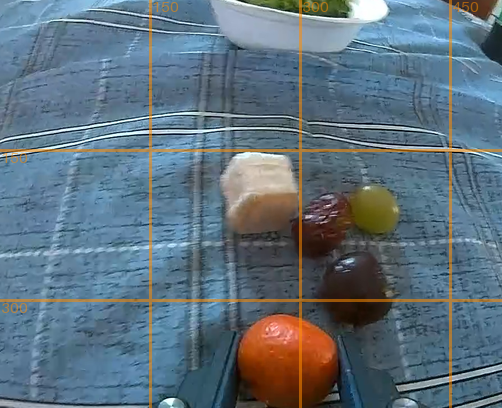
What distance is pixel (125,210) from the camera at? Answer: Roughly 0.155 m.
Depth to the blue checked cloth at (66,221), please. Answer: Roughly 0.150 m.
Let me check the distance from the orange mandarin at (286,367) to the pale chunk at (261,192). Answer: Roughly 0.070 m.
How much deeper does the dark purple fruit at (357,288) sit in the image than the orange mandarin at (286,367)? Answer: Roughly 0.031 m.
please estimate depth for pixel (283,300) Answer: Roughly 0.134 m.
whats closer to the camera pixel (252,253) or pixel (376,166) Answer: Pixel (252,253).
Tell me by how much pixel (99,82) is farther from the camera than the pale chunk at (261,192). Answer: Roughly 0.071 m.
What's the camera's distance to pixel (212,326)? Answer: Roughly 0.125 m.
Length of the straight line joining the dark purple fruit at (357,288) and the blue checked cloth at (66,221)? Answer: Roughly 0.133 m.
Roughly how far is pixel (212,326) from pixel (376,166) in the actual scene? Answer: Roughly 0.124 m.
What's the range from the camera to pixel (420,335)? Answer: Roughly 0.129 m.
